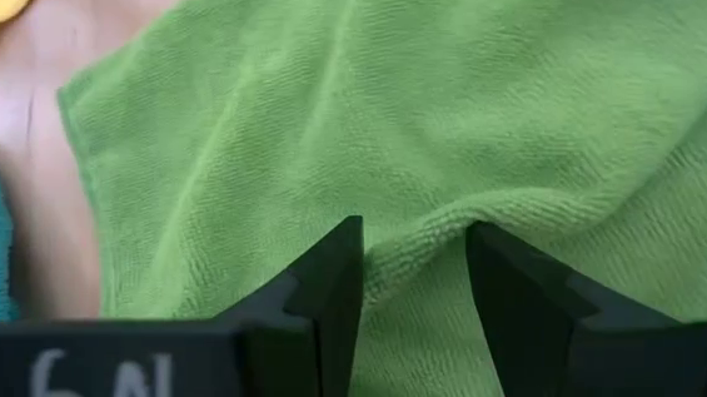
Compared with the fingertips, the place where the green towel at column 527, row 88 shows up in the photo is higher.
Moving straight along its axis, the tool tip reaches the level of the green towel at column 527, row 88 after 1 in.
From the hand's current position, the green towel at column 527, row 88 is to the right.
